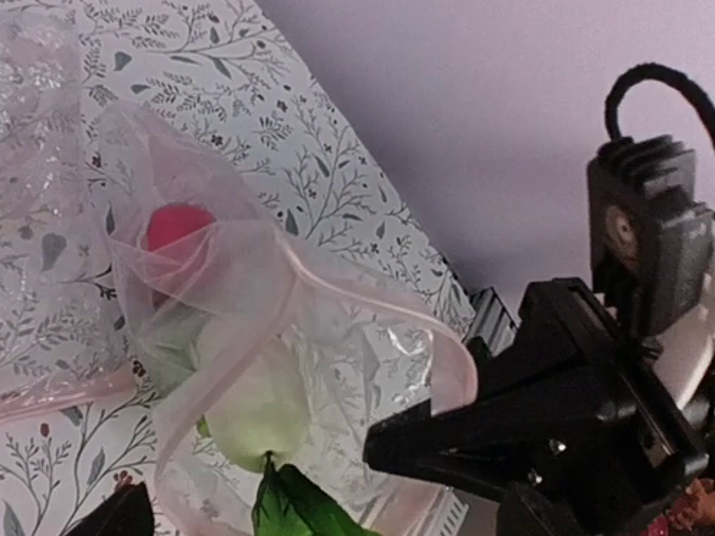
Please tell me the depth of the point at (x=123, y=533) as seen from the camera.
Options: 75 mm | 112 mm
75 mm
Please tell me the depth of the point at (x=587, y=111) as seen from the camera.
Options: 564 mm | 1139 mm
564 mm
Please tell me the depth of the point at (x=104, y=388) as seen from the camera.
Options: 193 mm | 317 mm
317 mm
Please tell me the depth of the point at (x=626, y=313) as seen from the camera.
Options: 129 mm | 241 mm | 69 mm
129 mm
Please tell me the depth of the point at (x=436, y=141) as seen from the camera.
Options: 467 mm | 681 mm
681 mm
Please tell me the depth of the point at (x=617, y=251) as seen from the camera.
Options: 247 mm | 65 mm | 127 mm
127 mm
